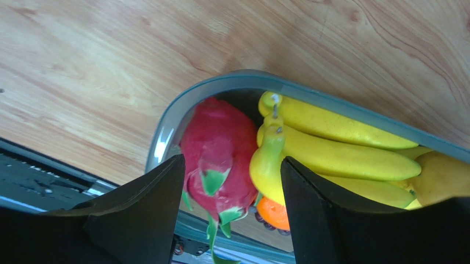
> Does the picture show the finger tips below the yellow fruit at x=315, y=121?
Yes.
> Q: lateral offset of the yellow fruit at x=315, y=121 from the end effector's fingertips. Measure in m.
About 0.078 m right, I think.
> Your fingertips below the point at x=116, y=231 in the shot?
No.
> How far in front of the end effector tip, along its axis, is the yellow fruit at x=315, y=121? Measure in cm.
Approximately 6.4 cm.
